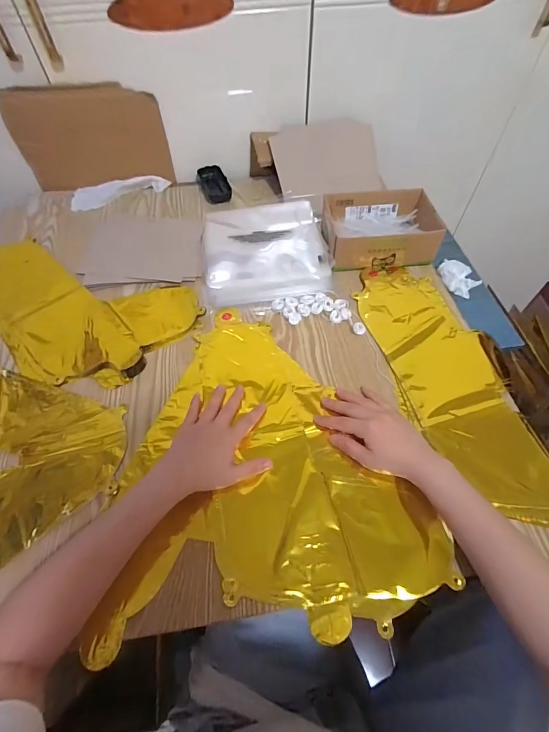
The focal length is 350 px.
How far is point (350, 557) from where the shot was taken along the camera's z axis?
386 mm

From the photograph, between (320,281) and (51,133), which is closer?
(320,281)

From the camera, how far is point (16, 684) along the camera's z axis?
28.1 cm

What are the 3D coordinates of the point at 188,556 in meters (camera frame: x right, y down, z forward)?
(-0.094, 0.209, 0.387)

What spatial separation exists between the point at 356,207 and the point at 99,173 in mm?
568

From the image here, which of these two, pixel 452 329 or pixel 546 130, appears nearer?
pixel 452 329

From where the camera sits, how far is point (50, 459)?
44.7cm

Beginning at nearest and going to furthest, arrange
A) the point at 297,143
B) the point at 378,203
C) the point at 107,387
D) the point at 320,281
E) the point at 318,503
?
the point at 318,503 → the point at 107,387 → the point at 320,281 → the point at 378,203 → the point at 297,143

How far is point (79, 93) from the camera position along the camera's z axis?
2.129 ft

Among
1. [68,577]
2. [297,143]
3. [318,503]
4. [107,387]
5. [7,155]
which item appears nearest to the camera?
[68,577]

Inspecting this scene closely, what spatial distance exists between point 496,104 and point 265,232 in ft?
2.017

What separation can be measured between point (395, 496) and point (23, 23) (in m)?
0.890

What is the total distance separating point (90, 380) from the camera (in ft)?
1.675

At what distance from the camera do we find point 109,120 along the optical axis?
69.6 cm

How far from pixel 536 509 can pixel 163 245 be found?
695mm

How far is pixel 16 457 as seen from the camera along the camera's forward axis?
0.449 meters

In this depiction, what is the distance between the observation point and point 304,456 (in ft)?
1.457

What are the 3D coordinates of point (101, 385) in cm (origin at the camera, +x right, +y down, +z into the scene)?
(-24.6, 2.8, 50.5)

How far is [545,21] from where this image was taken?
65.2 centimetres

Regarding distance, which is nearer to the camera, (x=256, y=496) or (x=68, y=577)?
(x=68, y=577)

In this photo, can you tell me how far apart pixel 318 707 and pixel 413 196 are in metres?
0.804

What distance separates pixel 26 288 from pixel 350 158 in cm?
74.7

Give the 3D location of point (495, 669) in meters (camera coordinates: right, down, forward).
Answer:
(0.233, 0.320, 0.373)
